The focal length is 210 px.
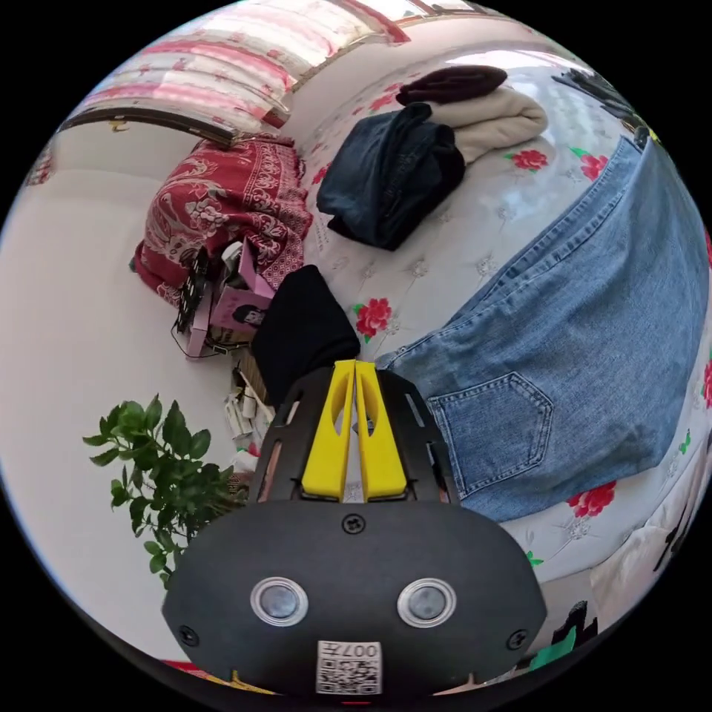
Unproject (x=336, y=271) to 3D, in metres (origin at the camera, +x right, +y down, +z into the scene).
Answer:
(-0.050, -0.213, 0.460)

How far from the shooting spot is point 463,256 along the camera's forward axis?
0.915 feet

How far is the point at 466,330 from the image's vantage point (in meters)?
0.259

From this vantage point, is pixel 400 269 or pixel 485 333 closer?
pixel 485 333

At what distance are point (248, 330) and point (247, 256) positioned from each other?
9.59 inches

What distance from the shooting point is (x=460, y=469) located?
0.234 meters

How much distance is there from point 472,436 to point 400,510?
0.763 feet

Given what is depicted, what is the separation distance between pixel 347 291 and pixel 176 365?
68.9 centimetres

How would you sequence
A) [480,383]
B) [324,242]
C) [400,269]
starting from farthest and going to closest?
[324,242]
[400,269]
[480,383]

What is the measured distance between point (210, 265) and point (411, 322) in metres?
0.636

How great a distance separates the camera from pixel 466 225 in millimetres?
277

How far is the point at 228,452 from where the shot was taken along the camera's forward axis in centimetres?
62.8

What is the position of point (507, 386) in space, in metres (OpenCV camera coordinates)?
(0.185, 0.030, 0.217)

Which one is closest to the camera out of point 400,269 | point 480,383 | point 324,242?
point 480,383

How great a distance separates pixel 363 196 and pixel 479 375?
0.336 m

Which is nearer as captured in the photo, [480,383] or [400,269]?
[480,383]

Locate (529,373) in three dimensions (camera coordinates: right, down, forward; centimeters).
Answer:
(21.1, 1.4, 20.4)

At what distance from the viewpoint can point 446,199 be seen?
30.1cm

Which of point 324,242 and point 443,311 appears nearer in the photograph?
point 443,311

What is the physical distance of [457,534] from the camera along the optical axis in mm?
42

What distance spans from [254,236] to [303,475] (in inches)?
25.62

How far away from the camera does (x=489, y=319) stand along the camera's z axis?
24.2 centimetres

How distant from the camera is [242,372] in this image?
0.655 m
